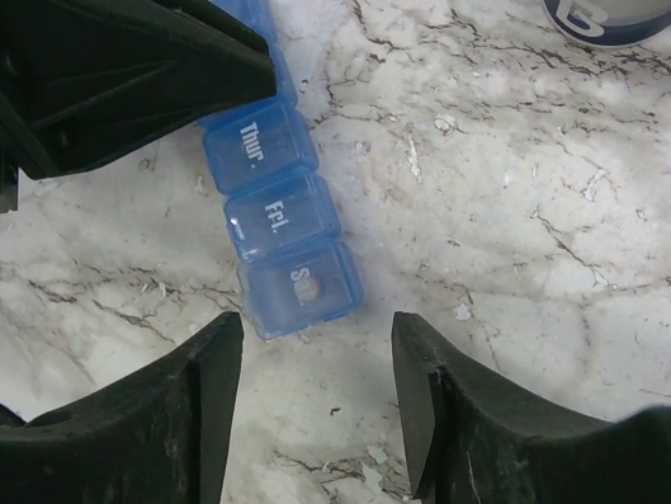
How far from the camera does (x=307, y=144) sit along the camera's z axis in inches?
7.60

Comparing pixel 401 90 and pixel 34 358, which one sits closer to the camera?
pixel 401 90

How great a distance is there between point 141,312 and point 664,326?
0.214 metres

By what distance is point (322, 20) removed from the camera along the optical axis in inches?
8.14

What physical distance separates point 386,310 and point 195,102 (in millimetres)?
105

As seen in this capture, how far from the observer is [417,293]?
19.6 centimetres

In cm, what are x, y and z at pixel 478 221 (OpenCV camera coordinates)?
(5.5, -1.2, 19.0)

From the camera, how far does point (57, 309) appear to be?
24.5 centimetres

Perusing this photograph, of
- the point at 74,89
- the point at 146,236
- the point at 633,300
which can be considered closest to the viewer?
the point at 74,89

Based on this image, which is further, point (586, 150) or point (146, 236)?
point (146, 236)

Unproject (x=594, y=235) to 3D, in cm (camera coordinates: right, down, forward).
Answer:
(9.3, -0.6, 17.8)

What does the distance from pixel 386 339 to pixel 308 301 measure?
0.121 feet

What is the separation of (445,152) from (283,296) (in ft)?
0.273

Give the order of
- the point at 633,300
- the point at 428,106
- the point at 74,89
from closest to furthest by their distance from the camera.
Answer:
the point at 74,89
the point at 633,300
the point at 428,106

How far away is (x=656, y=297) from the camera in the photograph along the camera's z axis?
17.3 centimetres

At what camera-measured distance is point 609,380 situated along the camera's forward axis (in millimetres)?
177

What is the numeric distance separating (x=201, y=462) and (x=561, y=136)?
0.527 feet

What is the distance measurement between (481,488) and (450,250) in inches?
5.25

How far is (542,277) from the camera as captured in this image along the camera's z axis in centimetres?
18.3

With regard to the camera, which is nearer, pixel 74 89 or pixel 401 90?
pixel 74 89

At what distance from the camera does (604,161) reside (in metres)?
0.177

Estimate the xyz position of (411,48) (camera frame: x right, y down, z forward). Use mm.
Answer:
(30, -80, 197)

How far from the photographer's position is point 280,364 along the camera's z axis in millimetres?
212
